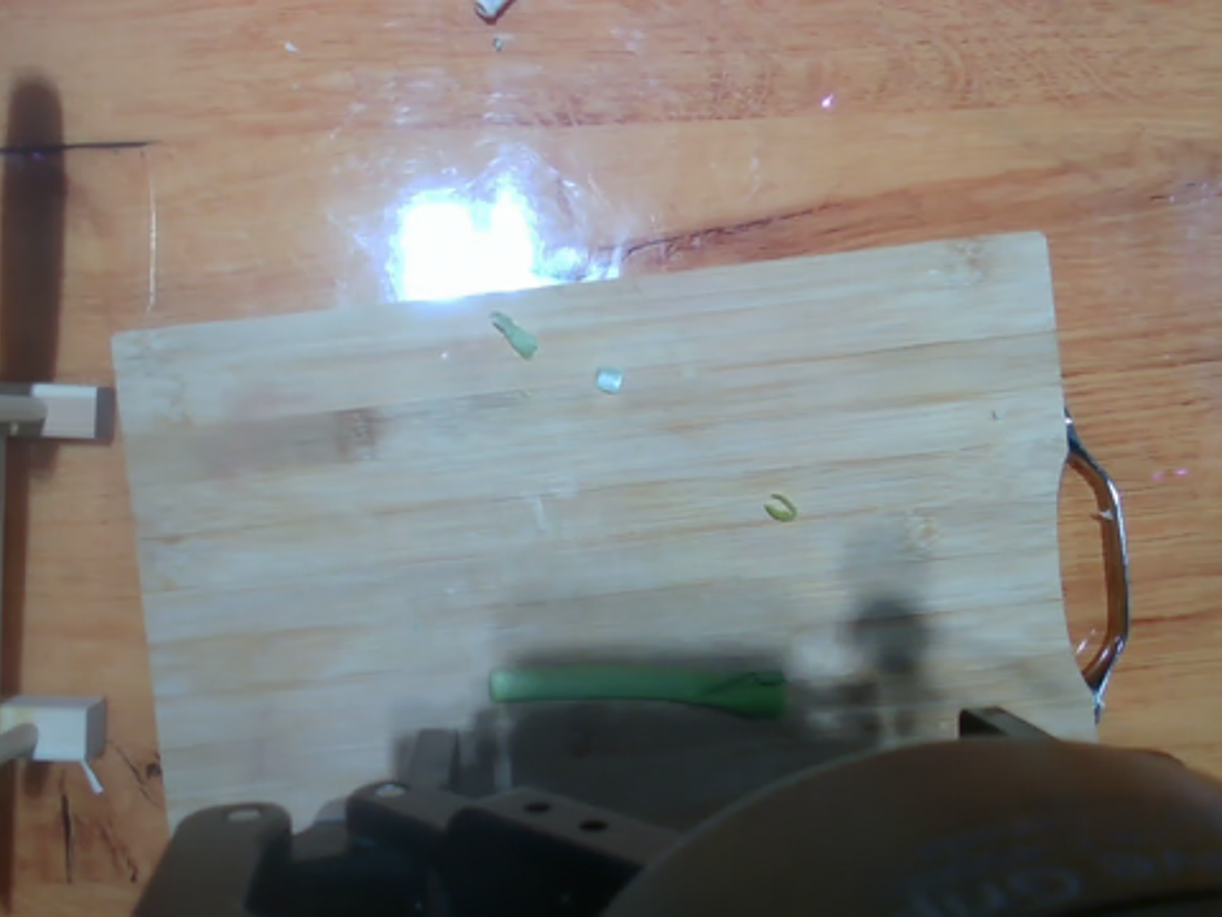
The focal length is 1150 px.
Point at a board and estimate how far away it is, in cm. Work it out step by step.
Position in the image: (431, 518)
Edge pixels: (146, 605), (1055, 503)
Size in pixels = sqrt((1055 - 146)^2 + (605 - 503)^2) = 915 px
Real size ≈ 32.4 cm
Depth = focal length * real size / size in pixels = 1150 * 32.4 / 915 = 40.7 cm
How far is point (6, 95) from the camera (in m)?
0.424
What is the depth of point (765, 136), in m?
0.423
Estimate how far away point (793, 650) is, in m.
0.409
